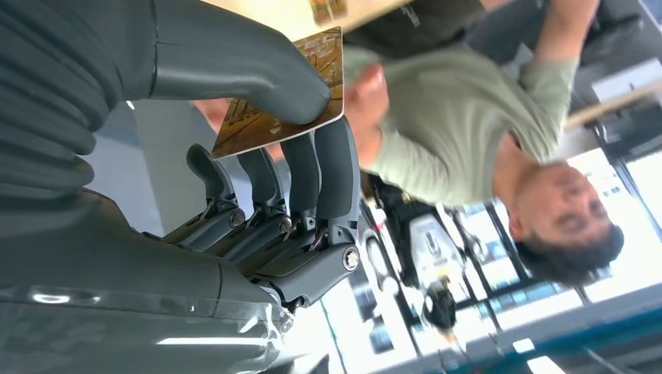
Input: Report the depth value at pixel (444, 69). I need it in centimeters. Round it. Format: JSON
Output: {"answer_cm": 81}
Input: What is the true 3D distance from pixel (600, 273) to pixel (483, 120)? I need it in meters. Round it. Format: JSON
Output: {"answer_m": 0.40}
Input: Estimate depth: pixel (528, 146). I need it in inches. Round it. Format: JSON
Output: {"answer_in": 32}
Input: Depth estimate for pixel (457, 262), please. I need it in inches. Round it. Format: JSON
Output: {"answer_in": 71}
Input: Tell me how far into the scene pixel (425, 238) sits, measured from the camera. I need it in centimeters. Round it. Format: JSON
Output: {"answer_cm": 182}
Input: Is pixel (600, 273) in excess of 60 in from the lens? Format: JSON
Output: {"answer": false}
